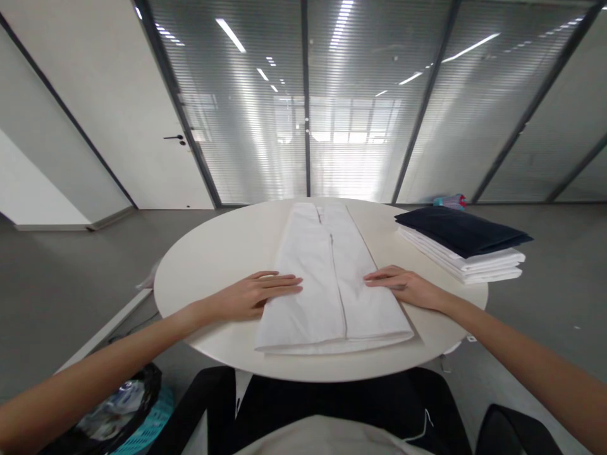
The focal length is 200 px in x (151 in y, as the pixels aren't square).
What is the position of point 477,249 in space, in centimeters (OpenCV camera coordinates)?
(34.0, 5.6, 36.3)

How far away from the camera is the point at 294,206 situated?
0.777 m

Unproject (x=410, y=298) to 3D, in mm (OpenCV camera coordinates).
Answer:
(185, 163, 331)

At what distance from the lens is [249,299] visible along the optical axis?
1.118 ft

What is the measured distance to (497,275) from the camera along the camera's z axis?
38.9cm

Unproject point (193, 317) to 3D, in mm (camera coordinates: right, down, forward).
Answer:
(-168, 185, 326)

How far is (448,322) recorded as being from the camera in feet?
0.986

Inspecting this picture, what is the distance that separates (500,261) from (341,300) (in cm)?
35.7

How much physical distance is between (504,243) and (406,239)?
207 millimetres

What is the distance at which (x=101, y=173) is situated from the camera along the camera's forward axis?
7.579 ft

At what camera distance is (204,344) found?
312 millimetres

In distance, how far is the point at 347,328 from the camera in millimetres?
298

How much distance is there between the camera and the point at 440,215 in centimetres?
47.6

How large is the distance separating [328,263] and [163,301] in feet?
1.106

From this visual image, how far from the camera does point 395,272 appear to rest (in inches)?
14.96
